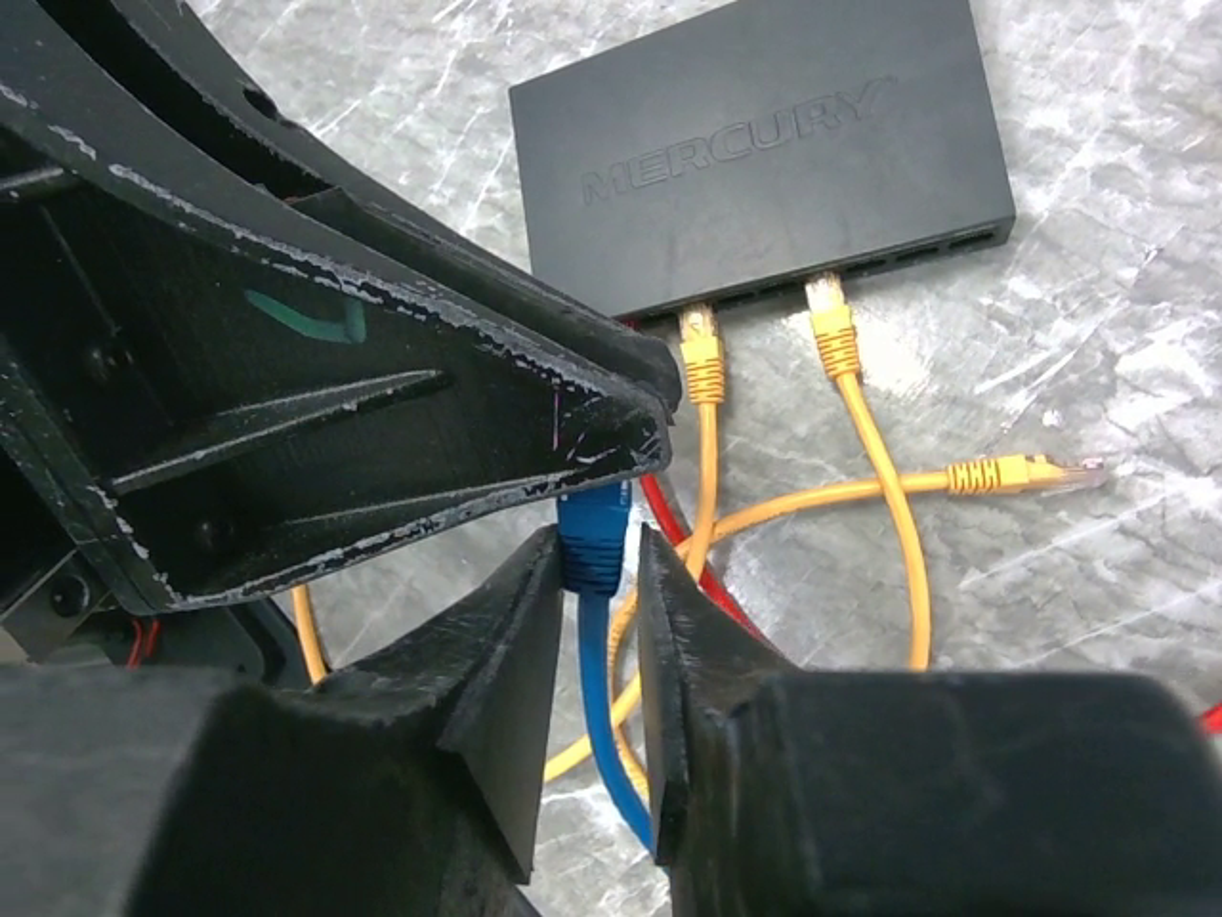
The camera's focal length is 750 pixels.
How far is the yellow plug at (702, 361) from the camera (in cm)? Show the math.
Actual size ≈ 3.5 cm
Endpoints: (698, 304), (706, 403)
Apparent size = √((706 − 698)² + (403 − 304)²) = 99 px
Depth = focal length × actual size ÷ apparent size = 750 × 3.5 ÷ 99 = 26.5 cm
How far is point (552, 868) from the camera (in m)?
0.283
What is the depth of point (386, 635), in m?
0.317
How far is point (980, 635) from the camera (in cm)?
23.8
